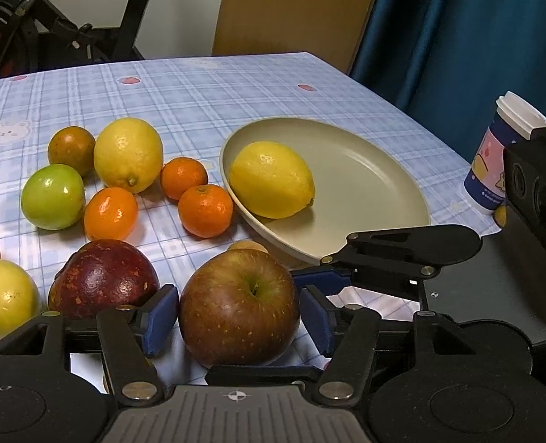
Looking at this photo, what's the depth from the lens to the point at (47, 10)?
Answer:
Maybe 0.692 m.
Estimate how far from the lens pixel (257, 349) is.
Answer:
I'd say 0.126 m.
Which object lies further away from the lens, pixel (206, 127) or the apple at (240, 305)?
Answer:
Pixel (206, 127), by depth.
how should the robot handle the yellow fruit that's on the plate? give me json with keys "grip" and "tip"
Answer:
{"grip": "gentle, with a finger on each side of the fruit", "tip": "lift it straight up so it doesn't drag or tip the plate"}
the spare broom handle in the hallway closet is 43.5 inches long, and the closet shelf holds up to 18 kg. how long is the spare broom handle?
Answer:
43.5 inches
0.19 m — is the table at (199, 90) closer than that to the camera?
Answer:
no
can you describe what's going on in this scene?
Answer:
a black gripper is reaching over a table with a blue and white checked covering, with its fingers around a round reddish-brown fruit. other fruit in yellow, green, orange and dark red sits nearby, along with a pale plate holding a yellow fruit. a blue curtain hangs in the background.
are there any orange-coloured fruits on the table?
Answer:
yes, there are
